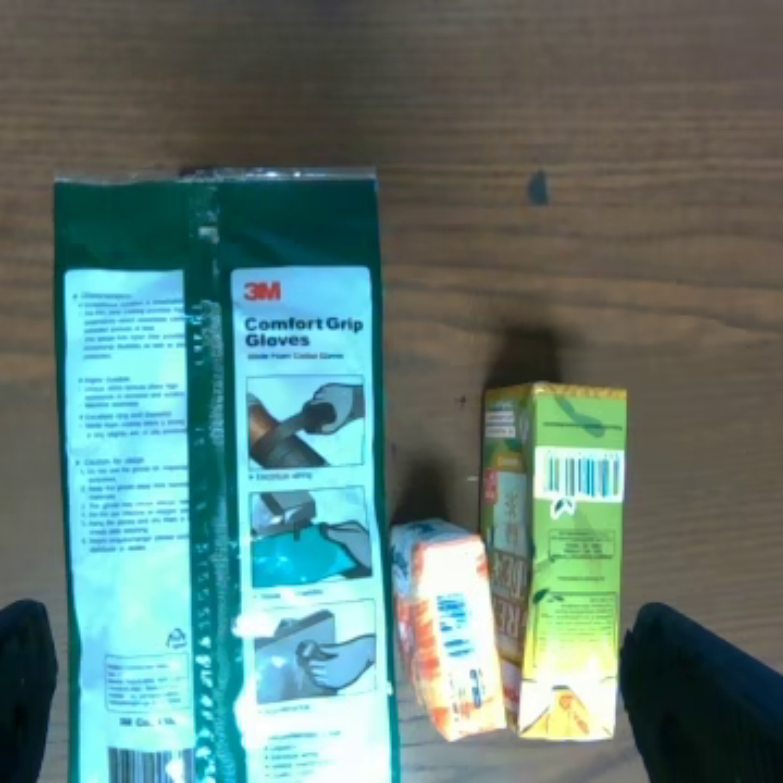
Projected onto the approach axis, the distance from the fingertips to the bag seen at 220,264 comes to 22.4 centimeters.
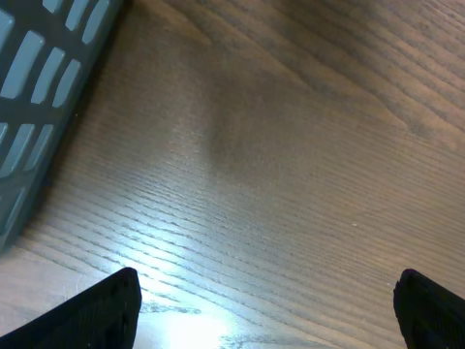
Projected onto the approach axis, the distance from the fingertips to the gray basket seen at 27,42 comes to 5.2 centimeters.
